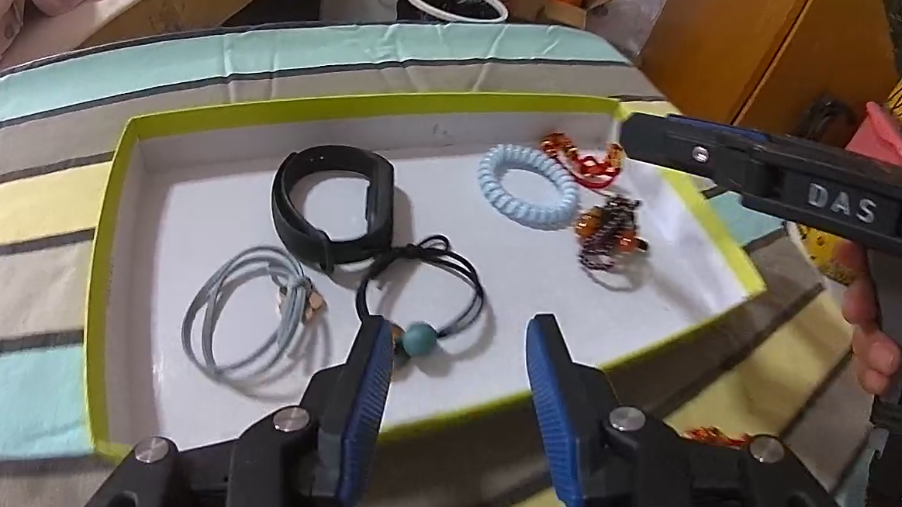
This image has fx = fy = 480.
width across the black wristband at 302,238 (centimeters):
5
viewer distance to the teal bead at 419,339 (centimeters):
16
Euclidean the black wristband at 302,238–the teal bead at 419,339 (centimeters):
6
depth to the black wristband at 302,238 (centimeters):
18
